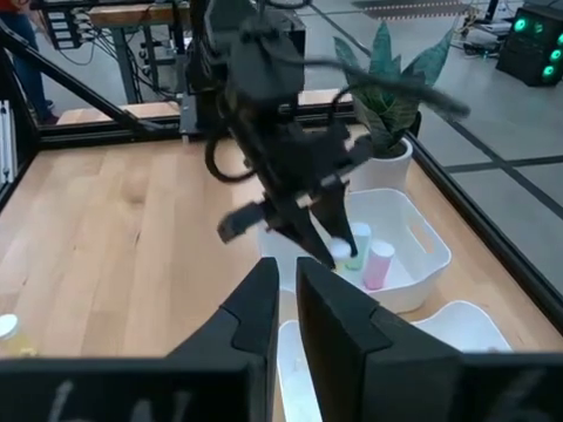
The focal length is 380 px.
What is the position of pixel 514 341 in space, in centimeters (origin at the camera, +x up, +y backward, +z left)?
(-14.0, -42.2, -24.7)

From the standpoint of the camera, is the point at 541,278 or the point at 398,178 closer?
the point at 541,278

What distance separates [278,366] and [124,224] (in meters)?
0.32

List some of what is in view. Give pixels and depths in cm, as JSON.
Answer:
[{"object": "pink bottle", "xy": [379, 264], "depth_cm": 44.2}]

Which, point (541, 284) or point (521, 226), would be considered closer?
point (541, 284)

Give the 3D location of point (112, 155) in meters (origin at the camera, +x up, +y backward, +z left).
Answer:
(0.107, -0.707, 0.326)

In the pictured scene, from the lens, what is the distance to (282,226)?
14.54 inches

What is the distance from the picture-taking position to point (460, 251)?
52.8 cm

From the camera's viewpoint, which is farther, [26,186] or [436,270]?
[26,186]

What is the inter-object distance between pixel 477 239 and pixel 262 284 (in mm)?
535

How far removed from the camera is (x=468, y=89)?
3.11 m

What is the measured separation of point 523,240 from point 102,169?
180.5cm

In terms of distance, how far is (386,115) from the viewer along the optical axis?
52.8cm

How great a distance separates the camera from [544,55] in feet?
10.03

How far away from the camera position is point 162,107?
0.86 meters

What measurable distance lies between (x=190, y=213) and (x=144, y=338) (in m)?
0.22

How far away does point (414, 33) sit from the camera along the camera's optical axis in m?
4.14

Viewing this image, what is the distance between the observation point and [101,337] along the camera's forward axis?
409 mm
